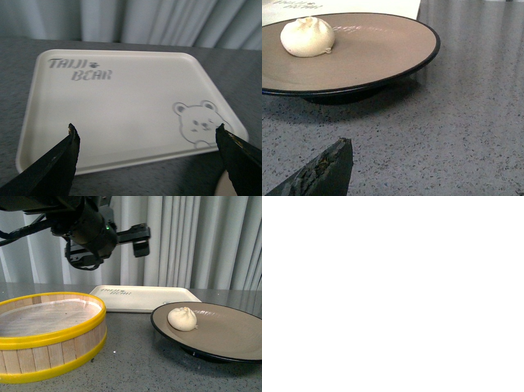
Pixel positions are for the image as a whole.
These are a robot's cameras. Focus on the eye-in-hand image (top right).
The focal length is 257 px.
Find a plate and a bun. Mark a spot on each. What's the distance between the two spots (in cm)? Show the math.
Plate: pixel (386, 59), depth: about 29.4 cm
Bun: pixel (307, 37), depth: about 28.0 cm
Difference across the image: about 8.8 cm
Depth difference = 29.4 - 28.0 = 1.4 cm
Straight-line distance = sqrt(difference across the image^2 + depth difference^2) = sqrt(8.8^2 + 1.4^2) = 8.9 cm
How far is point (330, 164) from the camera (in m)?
0.08
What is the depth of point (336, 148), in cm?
8.9
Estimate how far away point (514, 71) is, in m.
0.33
